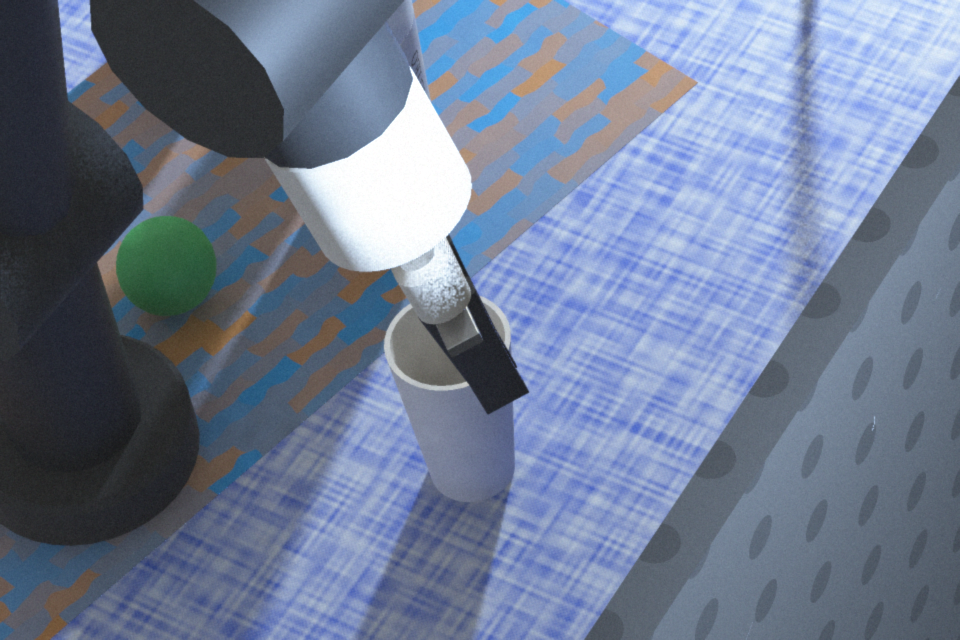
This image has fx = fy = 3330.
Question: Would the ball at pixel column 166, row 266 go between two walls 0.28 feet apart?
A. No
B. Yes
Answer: B

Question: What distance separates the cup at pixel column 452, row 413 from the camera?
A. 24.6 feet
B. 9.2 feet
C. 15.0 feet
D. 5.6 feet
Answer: D

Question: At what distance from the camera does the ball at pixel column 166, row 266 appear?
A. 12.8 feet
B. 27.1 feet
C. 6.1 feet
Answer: C

